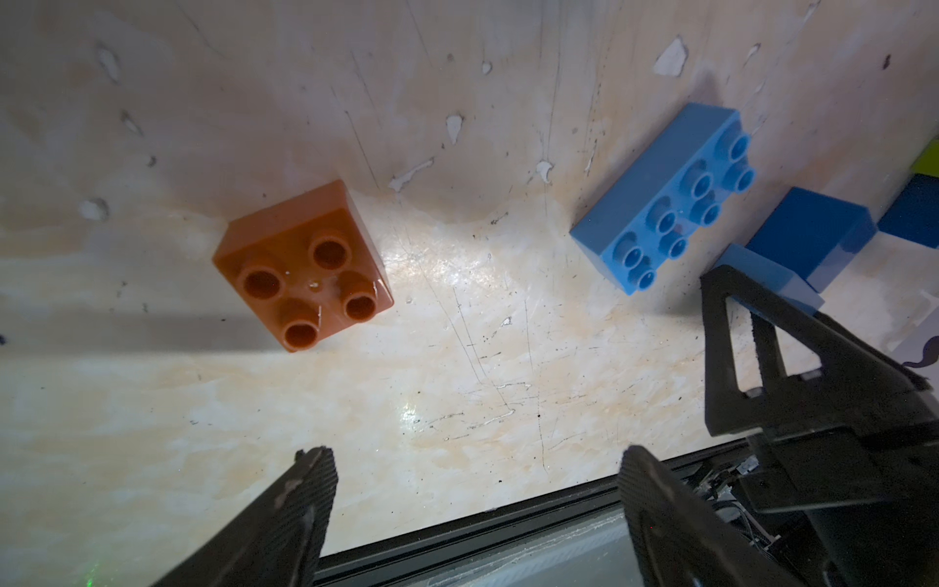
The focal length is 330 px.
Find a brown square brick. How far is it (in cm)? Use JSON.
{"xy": [304, 264], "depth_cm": 8.0}
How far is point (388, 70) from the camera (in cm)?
8.4
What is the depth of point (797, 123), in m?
0.153
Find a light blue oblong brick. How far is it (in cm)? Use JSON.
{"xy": [671, 198], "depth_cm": 11.7}
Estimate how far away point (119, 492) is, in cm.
11.4
